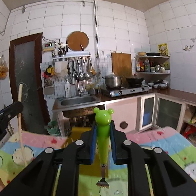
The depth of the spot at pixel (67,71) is 1.44 meters.
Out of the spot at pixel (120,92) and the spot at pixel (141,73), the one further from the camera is the spot at pixel (141,73).
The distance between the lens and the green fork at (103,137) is 0.11 meters.
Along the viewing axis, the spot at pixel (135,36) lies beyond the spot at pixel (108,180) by 1.52 meters.
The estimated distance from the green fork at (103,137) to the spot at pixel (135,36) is 2.30 meters.
